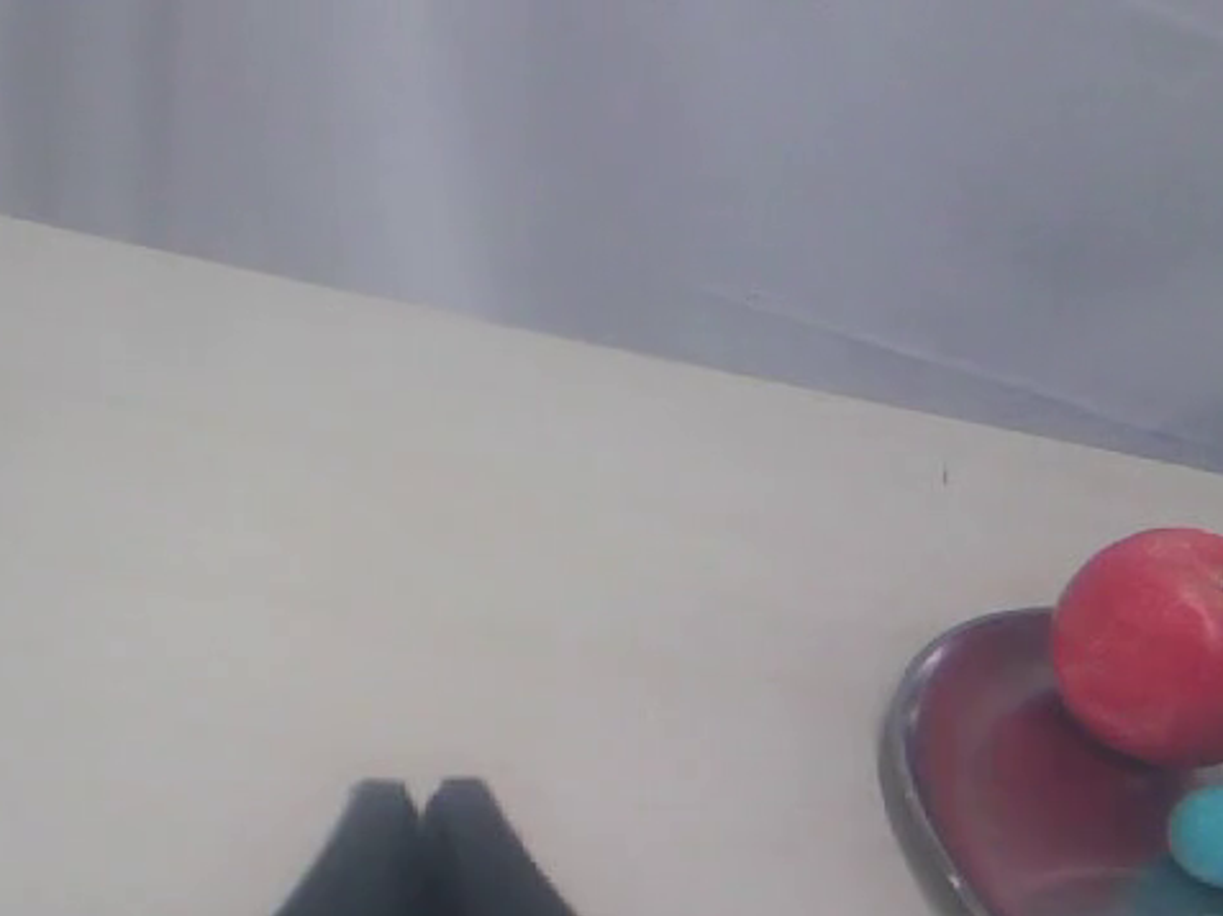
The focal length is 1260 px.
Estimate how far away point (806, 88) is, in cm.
97.3
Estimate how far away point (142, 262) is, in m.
0.662
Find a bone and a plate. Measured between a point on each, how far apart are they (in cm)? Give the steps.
Bone: pixel (1219, 832), depth ≈ 38.2 cm
Plate: pixel (983, 832), depth ≈ 38.7 cm
Gap in the image plane ≈ 6.8 cm
Depth gap = 38.7 - 38.2 = 0.5 cm
Total distance = √(gap in the image plane² + depth gap²) = √(6.8² + 0.5²) = 6.8 cm
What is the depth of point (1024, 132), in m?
0.963
